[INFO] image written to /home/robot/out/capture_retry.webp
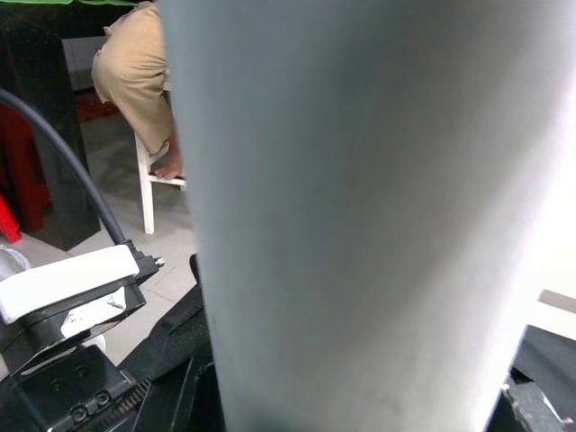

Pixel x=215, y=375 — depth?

~69 mm

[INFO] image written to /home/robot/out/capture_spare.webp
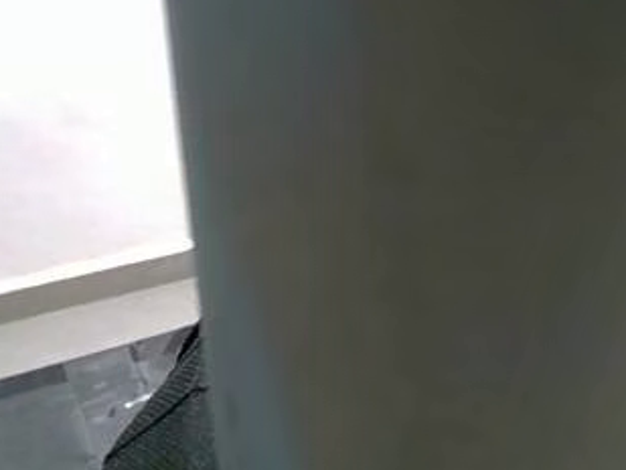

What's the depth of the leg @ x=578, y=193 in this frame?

~51 mm

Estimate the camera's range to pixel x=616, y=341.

~65 mm

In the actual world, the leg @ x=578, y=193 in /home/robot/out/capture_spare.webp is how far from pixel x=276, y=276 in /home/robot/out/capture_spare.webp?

~23 mm

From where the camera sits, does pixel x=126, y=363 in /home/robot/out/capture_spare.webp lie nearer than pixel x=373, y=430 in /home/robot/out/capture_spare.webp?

No

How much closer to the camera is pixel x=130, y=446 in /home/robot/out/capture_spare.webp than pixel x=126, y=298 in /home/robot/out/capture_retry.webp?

68 mm

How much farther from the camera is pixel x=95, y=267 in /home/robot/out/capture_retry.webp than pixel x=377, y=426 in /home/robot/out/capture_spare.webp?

82 mm

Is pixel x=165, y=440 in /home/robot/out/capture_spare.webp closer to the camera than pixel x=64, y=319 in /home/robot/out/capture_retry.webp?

Yes

